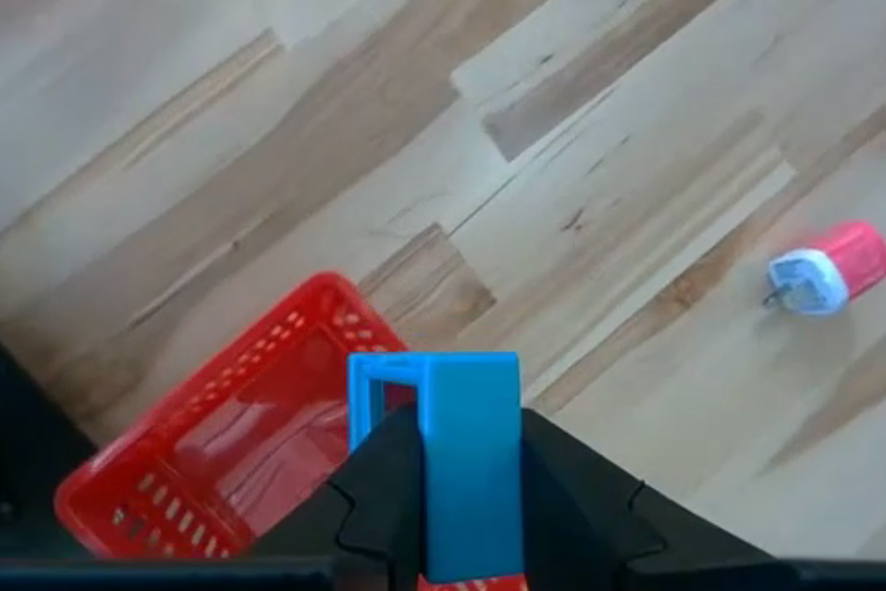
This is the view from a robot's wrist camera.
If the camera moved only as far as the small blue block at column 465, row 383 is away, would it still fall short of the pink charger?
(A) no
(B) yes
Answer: (B) yes
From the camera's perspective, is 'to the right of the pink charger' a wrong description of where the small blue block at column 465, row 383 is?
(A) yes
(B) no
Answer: (A) yes
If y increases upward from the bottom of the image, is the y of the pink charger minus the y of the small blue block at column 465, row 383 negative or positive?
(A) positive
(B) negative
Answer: (A) positive
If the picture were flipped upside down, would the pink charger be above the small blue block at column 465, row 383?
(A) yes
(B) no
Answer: (B) no
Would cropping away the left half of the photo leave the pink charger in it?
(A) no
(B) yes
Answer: (B) yes
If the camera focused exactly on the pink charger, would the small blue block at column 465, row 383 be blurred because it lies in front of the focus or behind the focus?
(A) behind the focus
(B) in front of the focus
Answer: (B) in front of the focus
